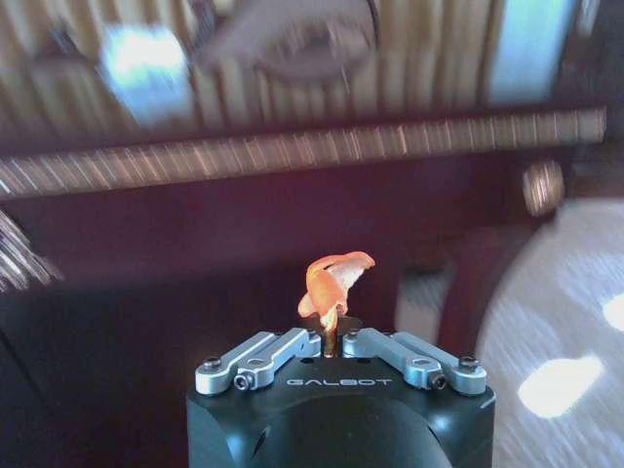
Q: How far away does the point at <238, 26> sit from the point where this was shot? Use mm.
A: 1446 mm or so.
